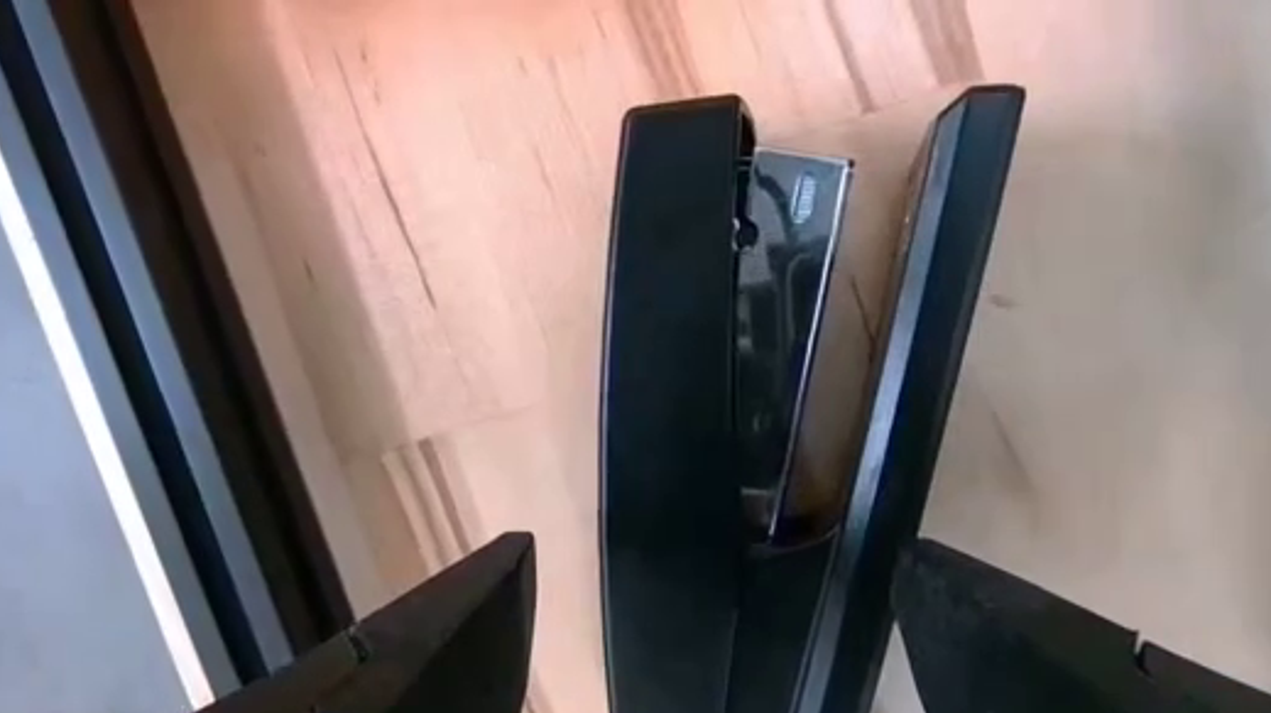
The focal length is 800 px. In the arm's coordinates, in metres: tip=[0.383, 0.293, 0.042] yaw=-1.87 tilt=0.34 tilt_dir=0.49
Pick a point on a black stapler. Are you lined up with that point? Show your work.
Black stapler: pixel (726, 466)
Going straight down, the gripper lands at: (733, 585)
Error right in the picture ≈ -0.001 m
Error up in the picture ≈ 0.016 m
Picture right, in the arm's axes = (cos(yaw), sin(yaw)) = (cos(-1.87), sin(-1.87)) = (-0.295, -0.956)
Picture up, in the arm's axes = (-sin(yaw), cos(yaw)) = (0.956, -0.295)
Move = error right * picture right + error up * picture up = -0.001 * (-0.295, -0.956) + 0.016 * (0.956, -0.295) = (0.016, -0.004) m
Goal = tip + move = (0.383, 0.293) + (0.016, -0.004) = (0.399, 0.289) m
Length of the move = sqrt(0.016^2 + (-0.004)^2) = 0.016 m
Lined up (within 0.02 m)? 0.016 < 0.02, so yes
